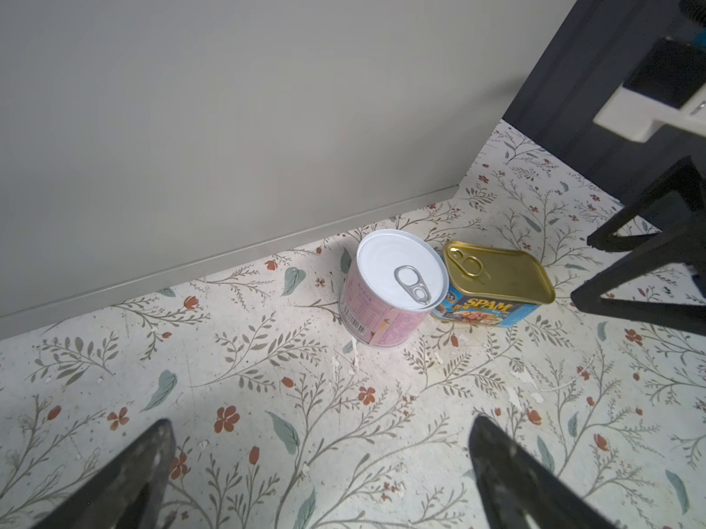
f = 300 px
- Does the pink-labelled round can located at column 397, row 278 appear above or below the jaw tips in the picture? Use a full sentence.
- The pink-labelled round can located at column 397, row 278 appears above the jaw tips in the picture.
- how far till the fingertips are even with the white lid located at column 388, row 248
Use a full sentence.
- The approach-axis offset between the TCP and the white lid located at column 388, row 248 is 16 cm.
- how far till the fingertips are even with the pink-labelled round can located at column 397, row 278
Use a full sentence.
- The approach-axis offset between the TCP and the pink-labelled round can located at column 397, row 278 is 13 cm.
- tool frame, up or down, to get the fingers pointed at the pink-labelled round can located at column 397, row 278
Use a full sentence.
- To aim directly at the pink-labelled round can located at column 397, row 278, the end effector must shift, in its own frame, down.
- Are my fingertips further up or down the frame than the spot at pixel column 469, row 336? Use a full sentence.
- In the frame, the fingertips appear further down.
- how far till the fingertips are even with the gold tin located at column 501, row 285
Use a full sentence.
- The approach-axis offset between the TCP and the gold tin located at column 501, row 285 is 16 cm.
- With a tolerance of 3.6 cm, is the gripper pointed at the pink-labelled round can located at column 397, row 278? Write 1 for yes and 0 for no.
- 0
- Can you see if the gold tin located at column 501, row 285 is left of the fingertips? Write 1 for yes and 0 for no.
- 0
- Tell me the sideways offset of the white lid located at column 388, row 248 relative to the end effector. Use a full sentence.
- Seen from the wrist camera, the white lid located at column 388, row 248 is offset from the fingertips by 6 cm right.
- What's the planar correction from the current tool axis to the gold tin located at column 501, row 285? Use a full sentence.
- To center the gold tin located at column 501, row 285 on the tool axis, the gripper moves 16 cm right and 4 cm down.
